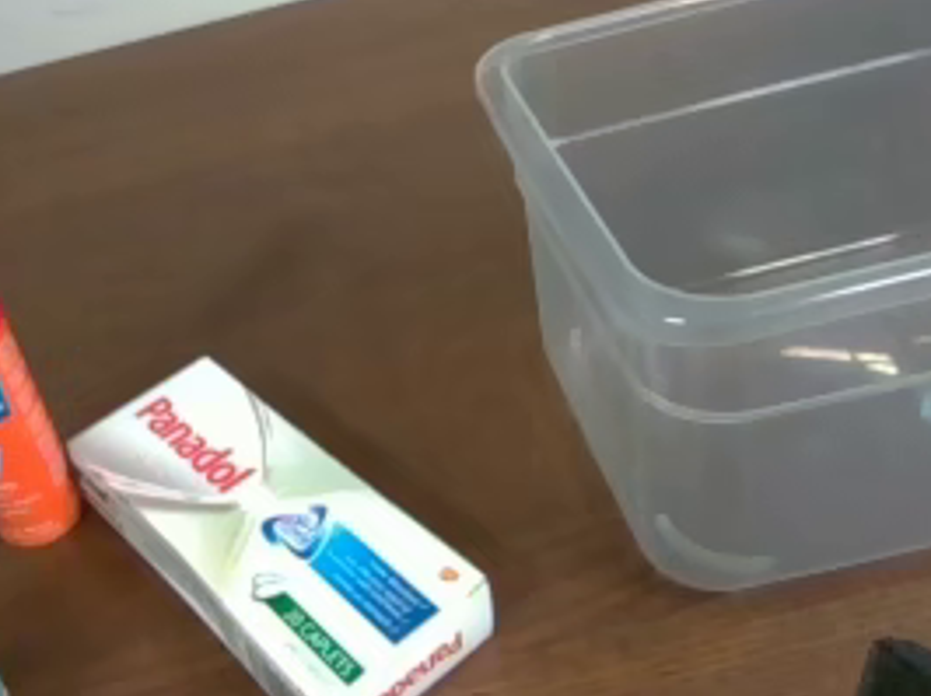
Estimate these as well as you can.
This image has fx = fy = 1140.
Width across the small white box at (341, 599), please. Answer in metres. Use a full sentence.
Width-wise, the small white box at (341, 599) comes in at 0.051 metres.
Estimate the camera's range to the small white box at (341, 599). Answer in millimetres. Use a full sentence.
The estimated depth of the small white box at (341, 599) from the camera is 267 millimetres.
